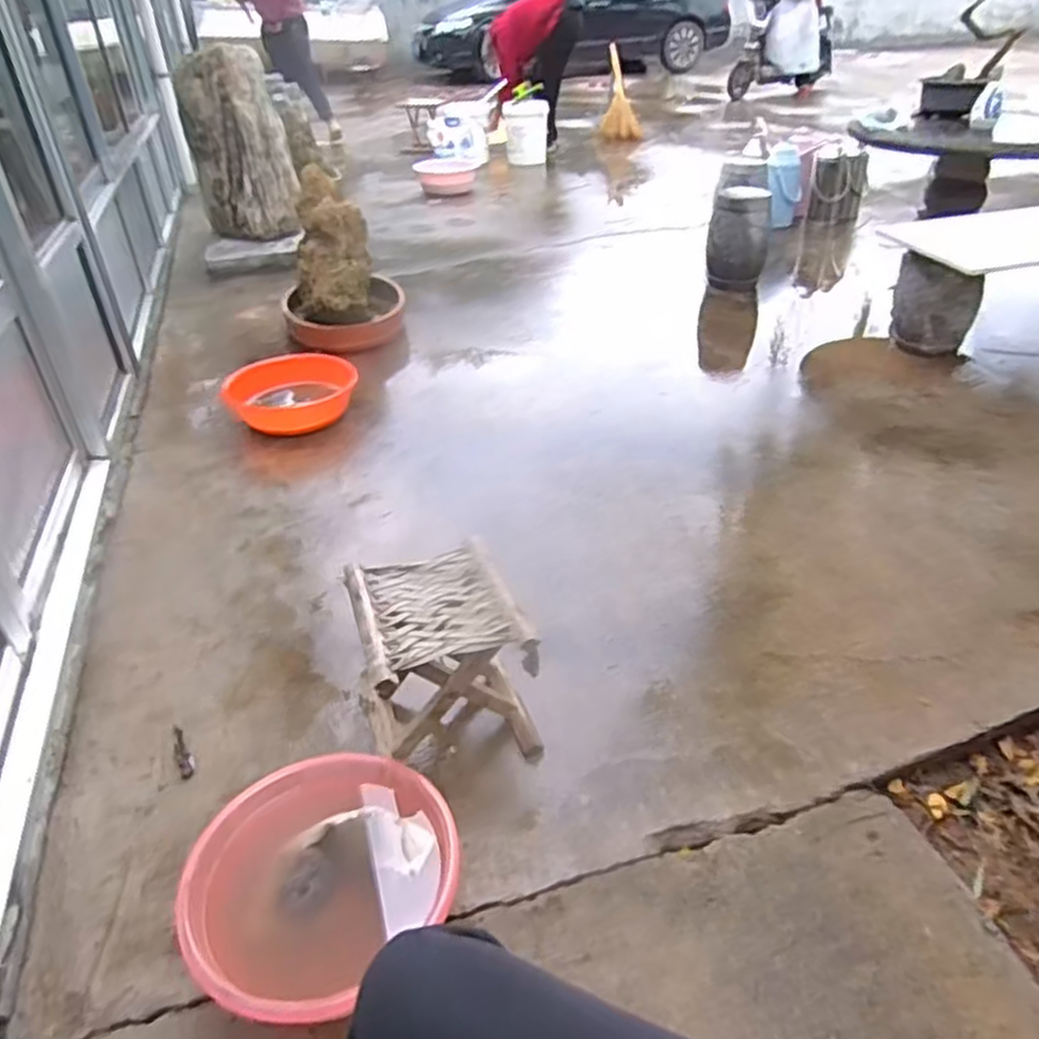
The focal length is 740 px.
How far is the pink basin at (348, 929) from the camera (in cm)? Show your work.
Edges: (176, 888), (457, 888)
Actual size ≈ 36.5 cm
Apparent size = 457 - 176 = 281 px
Distance = focal length · actual size / apparent size = 740 · 36.5 / 281 = 96.1 cm
